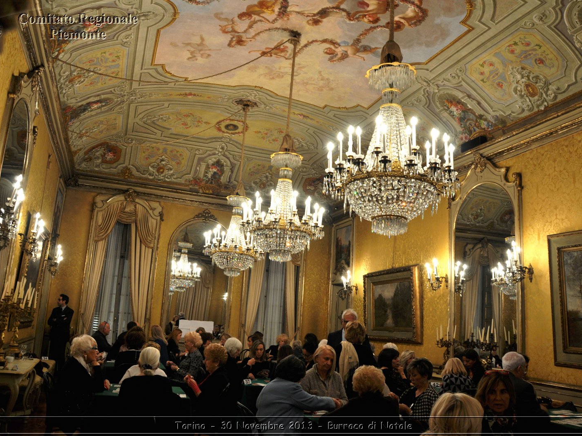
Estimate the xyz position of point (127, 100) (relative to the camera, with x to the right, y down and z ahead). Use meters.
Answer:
(-3.63, -2.62, 10.59)

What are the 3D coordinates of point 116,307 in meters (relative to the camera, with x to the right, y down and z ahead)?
(-5.65, 2.89, 15.42)

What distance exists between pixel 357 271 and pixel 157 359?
30.1ft

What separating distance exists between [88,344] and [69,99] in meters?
5.77

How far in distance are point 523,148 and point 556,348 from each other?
11.5 ft

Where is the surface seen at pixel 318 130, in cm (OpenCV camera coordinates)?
(68, -217, 1179)

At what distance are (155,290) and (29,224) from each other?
562cm

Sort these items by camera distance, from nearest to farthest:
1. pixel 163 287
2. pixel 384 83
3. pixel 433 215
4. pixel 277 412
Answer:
pixel 277 412 → pixel 384 83 → pixel 433 215 → pixel 163 287

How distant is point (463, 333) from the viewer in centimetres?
919

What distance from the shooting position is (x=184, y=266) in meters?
17.1

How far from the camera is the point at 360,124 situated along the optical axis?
11.1m

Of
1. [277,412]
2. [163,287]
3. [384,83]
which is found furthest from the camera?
[163,287]

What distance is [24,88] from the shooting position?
6371mm

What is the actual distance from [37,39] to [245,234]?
5948 millimetres

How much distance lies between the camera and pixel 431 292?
10.3m

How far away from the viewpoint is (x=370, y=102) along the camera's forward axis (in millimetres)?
10114

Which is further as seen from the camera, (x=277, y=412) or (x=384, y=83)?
(x=384, y=83)

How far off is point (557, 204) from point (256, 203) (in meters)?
5.16

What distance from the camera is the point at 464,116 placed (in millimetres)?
9431

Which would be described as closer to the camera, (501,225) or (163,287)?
(501,225)

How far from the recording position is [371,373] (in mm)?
3814

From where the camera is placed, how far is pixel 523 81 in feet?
26.0

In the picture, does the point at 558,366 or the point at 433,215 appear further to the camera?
the point at 433,215
